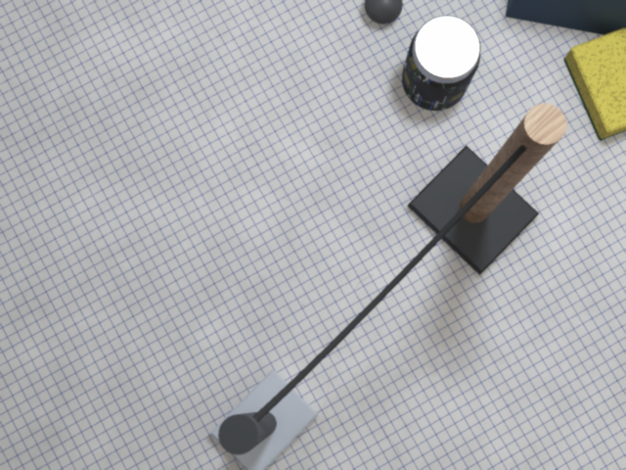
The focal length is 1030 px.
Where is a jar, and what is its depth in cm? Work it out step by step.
Location: (440, 63)
Edges: (409, 47), (472, 79)
Size in the image = sqrt((472 - 409)^2 + (79 - 47)^2) = 71 px
Actual size: about 6.8 cm
Distance = focal length * actual size / size in the image = 1030 * 6.8 / 71 = 98.6 cm
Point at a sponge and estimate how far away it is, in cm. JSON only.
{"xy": [602, 81], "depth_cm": 104.1}
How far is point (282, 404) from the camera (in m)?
1.006
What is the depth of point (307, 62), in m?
1.078
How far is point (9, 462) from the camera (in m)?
1.010
